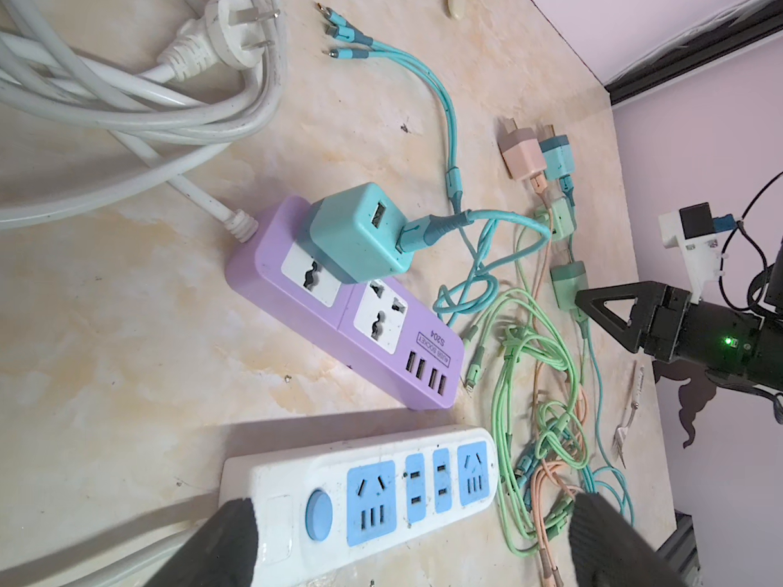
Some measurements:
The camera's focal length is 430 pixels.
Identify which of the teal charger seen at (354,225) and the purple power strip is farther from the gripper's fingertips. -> The purple power strip
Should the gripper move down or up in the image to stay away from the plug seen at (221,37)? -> Down
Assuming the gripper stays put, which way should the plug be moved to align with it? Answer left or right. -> Right
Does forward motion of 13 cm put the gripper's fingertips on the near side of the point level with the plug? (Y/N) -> Y
